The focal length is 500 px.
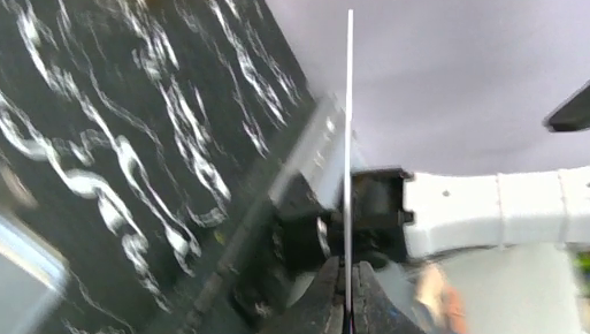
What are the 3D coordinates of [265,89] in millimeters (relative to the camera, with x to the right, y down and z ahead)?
(-32, -88, 593)

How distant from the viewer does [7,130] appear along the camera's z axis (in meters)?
0.315

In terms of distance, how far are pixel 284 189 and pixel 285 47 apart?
20.7 cm

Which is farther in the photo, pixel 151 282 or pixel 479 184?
pixel 479 184

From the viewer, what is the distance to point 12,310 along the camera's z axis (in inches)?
10.52

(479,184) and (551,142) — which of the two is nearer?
(479,184)

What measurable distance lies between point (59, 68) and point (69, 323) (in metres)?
0.167

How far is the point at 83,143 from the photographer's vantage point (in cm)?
35.9

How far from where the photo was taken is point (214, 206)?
462mm

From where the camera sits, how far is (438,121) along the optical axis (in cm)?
70.7

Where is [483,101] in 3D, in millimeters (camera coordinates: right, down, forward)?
(261, -90, 669)

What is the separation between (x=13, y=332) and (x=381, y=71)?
541 millimetres

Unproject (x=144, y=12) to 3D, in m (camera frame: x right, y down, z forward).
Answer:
(-0.124, -0.129, 0.446)

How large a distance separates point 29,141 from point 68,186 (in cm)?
3.5

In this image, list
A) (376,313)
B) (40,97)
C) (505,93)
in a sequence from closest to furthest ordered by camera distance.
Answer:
1. (376,313)
2. (40,97)
3. (505,93)

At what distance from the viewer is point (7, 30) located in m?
0.333

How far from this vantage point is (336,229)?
45.6 centimetres

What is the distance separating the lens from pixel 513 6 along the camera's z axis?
587 millimetres

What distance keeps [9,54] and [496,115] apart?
570 millimetres

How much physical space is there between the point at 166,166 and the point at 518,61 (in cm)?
46.0

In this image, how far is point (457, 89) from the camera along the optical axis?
0.670m

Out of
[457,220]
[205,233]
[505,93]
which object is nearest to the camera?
[457,220]

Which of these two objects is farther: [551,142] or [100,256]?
[551,142]
